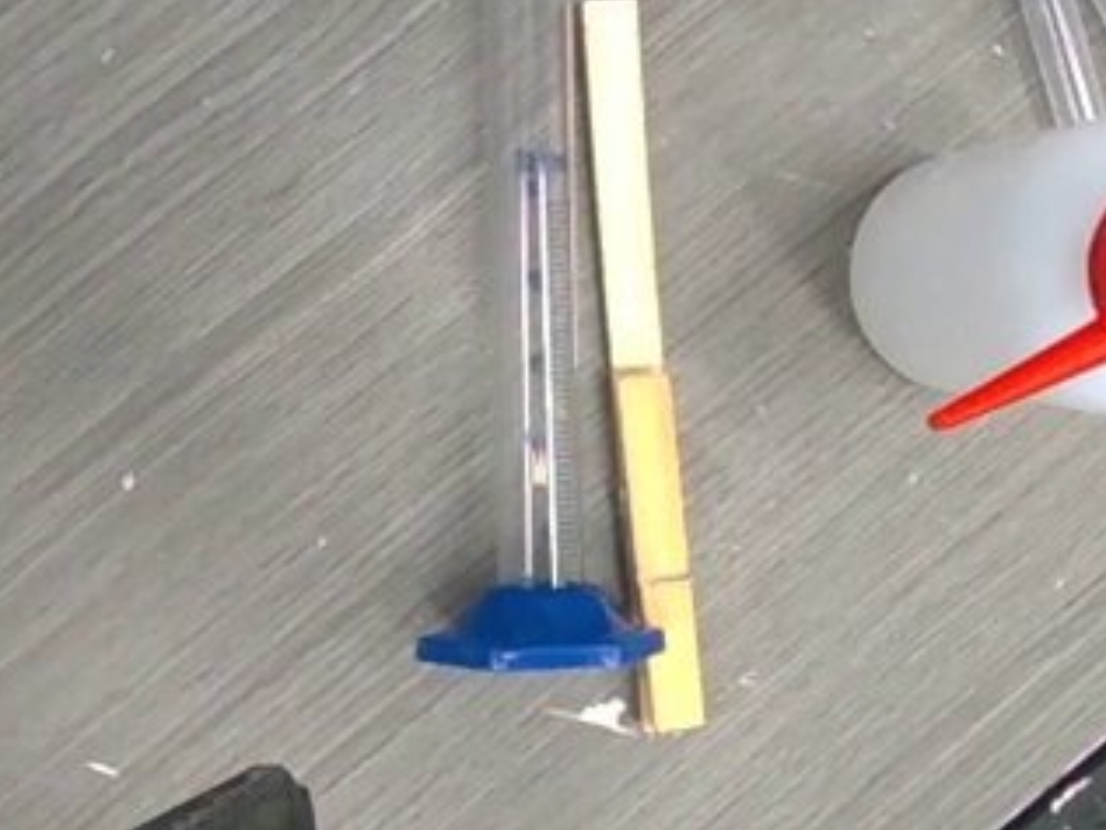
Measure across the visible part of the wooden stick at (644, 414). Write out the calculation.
Real span ≈ 17.3 cm
Edges: (605, 1), (675, 730)
Span in pixels = √((675 - 605)² + (730 - 1)²) = 732 px
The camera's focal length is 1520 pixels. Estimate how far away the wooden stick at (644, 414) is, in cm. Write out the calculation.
Depth = focal length × real span / span in pixels = 1520 × 17.3 / 732 = 35.9 cm
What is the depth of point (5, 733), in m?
0.35
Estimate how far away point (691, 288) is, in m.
0.38
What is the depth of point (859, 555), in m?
0.40
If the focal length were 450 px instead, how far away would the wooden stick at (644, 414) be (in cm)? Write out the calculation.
Depth = focal length × real span / span in pixels = 450 × 17.3 / 732 = 10.6 cm
